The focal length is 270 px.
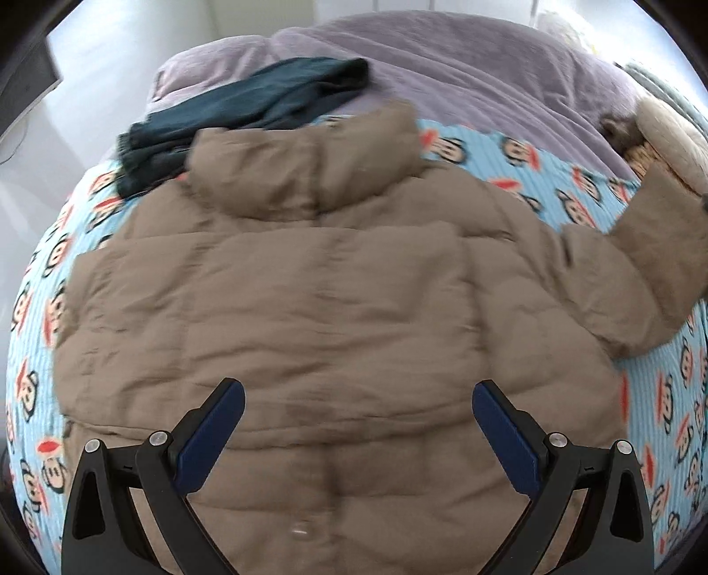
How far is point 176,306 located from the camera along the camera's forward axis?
0.536 feet

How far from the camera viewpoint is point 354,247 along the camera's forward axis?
0.633 feet

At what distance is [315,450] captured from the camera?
13.8 centimetres

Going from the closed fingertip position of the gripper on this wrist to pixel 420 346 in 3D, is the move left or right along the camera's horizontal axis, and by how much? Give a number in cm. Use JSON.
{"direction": "right", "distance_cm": 3.9}

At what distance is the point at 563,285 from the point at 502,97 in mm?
530

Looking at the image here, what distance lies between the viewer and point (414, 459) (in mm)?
137

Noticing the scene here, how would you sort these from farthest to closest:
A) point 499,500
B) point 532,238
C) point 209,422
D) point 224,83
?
1. point 224,83
2. point 532,238
3. point 499,500
4. point 209,422

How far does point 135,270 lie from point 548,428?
1.085ft

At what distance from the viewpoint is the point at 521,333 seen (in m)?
0.167

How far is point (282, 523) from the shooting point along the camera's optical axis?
0.115 metres

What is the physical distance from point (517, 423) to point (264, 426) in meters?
0.127

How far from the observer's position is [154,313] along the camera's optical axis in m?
0.160

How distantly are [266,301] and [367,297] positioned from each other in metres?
0.065

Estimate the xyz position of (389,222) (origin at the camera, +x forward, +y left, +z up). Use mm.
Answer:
(207, -26, 61)

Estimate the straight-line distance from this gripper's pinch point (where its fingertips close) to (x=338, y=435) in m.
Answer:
0.042

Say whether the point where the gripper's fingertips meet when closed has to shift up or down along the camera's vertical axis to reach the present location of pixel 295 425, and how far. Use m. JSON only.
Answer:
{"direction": "down", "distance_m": 0.035}

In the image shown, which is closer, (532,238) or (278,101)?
(532,238)

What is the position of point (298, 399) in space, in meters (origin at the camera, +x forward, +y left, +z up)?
(0.144, 0.032, -0.055)

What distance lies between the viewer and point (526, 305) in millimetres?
176

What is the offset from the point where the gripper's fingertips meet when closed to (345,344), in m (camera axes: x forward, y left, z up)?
(0.030, 0.005, 0.009)

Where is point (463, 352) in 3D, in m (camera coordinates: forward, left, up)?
(0.158, -0.067, -0.032)

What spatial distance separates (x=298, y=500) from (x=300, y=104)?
450 millimetres

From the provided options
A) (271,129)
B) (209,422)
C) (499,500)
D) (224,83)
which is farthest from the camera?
(224,83)

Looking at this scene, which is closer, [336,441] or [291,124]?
[336,441]

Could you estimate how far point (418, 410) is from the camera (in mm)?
144

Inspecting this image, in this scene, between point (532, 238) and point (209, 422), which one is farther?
point (532, 238)

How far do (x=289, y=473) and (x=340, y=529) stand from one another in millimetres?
46
